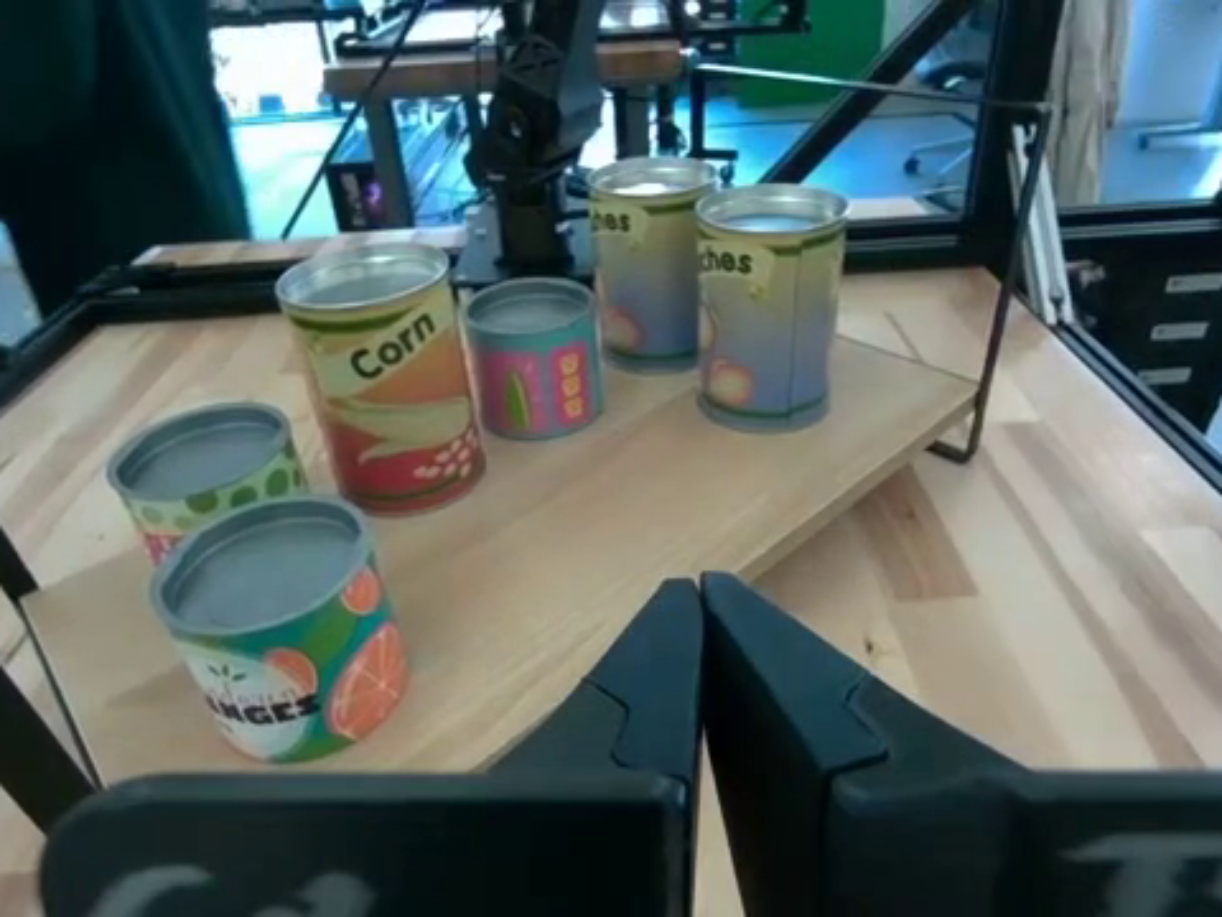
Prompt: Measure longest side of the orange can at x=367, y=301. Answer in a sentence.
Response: The longest visible dimension of the orange can at x=367, y=301 is 11.1 centimetres.

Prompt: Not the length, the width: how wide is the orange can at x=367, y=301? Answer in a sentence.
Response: For the orange can at x=367, y=301, the width is 6.1 centimetres.

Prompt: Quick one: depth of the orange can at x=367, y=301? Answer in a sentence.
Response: Along the camera's viewing axis, the orange can at x=367, y=301 is 30.4 centimetres out.

